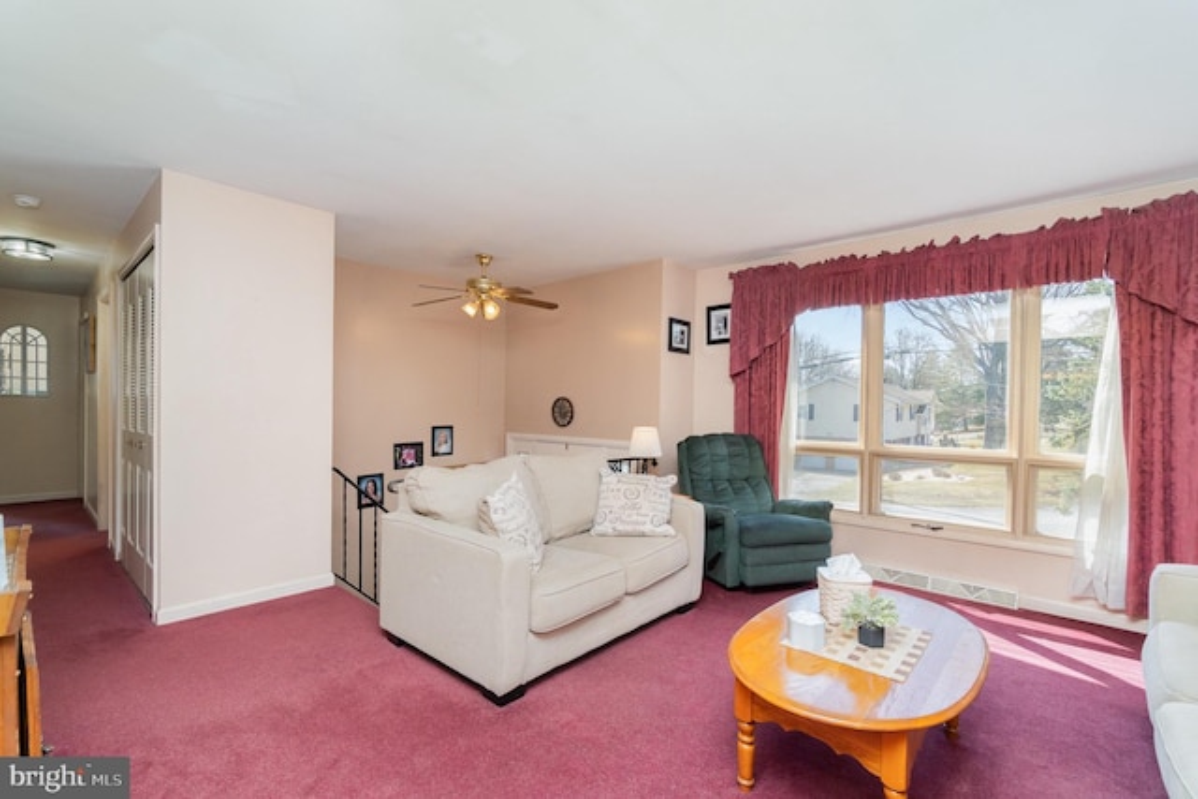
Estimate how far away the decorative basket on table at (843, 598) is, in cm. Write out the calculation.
Endpoints: (830, 569), (830, 625)
Physical span ≈ 21.9 cm
Span in pixels = 625 - 569 = 56 px
Focal length ≈ 550 px
Depth = focal length · physical span / span in pixels = 550 · 21.9 / 56 = 215.1 cm
